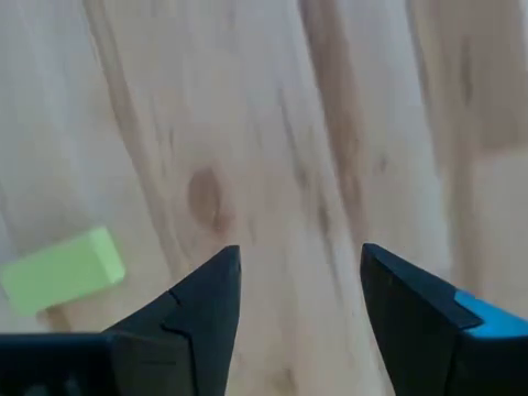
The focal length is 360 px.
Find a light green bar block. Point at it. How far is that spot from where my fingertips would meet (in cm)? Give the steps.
Where the fingertips would meet: pixel (306, 259), depth ≈ 10.9 cm
Light green bar block: pixel (77, 267), depth ≈ 19.2 cm
Ahead = object depth − fingertip depth = 19.2 − 10.9 = 8.3 cm
Right of the fingertips ≈ -11.5 cm
Down from the fingertips ≈ 1.9 cm
Distance = √(ahead² + right² + down²) = √(8.3² + (-11.5)² + 1.9²) = 14.3 cm
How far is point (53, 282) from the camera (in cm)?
19.5
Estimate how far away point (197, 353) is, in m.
0.064
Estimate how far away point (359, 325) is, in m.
0.185
